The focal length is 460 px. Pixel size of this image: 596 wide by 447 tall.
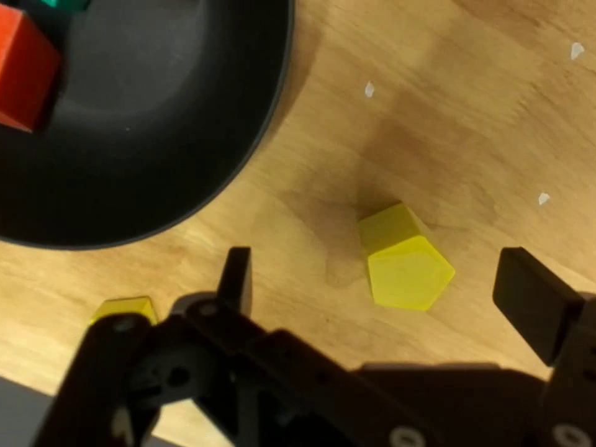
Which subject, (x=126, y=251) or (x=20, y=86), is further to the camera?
(x=126, y=251)

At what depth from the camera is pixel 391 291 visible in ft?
0.67

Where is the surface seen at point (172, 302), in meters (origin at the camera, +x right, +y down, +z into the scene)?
(-0.071, 0.045, 0.258)

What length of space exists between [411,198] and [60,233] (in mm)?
161

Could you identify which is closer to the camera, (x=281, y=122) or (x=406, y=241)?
(x=406, y=241)

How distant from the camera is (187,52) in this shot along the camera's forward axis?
0.666ft

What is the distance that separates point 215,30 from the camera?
198mm

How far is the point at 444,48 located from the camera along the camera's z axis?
0.670ft

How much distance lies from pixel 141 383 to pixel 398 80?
0.558ft

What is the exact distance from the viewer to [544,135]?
0.22m

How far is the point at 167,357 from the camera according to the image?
109 millimetres

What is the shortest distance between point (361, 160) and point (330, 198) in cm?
2.5

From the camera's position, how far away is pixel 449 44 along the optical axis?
0.20m

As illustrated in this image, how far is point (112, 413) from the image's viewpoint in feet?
0.26

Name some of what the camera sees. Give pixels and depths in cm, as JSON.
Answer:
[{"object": "yellow five-sided block", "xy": [410, 274], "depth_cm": 20.1}]

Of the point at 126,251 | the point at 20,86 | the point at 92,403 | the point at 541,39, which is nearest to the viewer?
the point at 92,403

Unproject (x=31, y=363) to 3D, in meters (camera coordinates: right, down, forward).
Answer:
(-0.162, 0.085, 0.277)

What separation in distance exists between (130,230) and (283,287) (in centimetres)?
10.3
